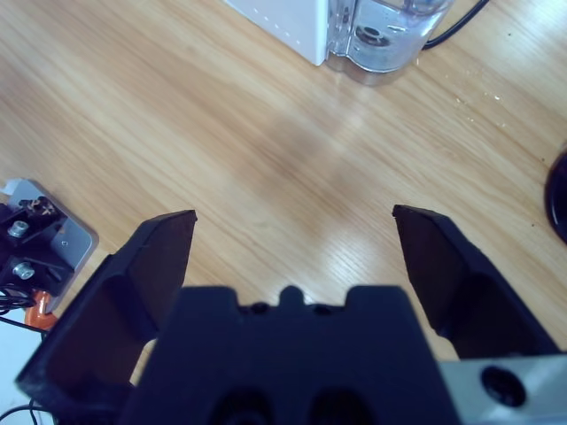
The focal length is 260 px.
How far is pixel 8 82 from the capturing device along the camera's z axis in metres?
0.28

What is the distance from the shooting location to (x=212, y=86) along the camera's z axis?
0.852ft

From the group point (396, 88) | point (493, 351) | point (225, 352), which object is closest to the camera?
point (225, 352)

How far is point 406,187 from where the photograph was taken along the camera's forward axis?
248 millimetres

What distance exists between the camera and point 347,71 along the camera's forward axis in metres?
0.24

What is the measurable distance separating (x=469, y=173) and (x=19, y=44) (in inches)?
19.68

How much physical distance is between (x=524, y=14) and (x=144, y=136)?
1.253 ft

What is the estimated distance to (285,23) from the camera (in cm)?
21.5

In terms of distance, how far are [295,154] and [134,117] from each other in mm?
171

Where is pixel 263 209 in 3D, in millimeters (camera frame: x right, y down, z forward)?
(-27, -15, 262)

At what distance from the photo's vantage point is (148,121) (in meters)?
0.27

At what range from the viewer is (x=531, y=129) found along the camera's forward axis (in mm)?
235

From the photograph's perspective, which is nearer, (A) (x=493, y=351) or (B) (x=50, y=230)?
(A) (x=493, y=351)

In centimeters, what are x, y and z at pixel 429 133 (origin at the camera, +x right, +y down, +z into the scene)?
(12.8, -8.5, 24.4)

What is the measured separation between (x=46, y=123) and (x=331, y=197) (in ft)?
1.04

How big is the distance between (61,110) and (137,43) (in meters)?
0.11

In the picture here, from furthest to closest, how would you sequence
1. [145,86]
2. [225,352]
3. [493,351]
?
[145,86], [493,351], [225,352]

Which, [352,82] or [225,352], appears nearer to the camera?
[225,352]

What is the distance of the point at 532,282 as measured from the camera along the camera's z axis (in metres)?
0.24

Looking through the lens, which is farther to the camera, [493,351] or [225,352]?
[493,351]

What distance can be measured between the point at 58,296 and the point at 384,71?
1.285 feet

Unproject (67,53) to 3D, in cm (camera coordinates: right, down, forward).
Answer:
(-23.9, -18.4, 27.2)

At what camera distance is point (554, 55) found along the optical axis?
0.749 ft
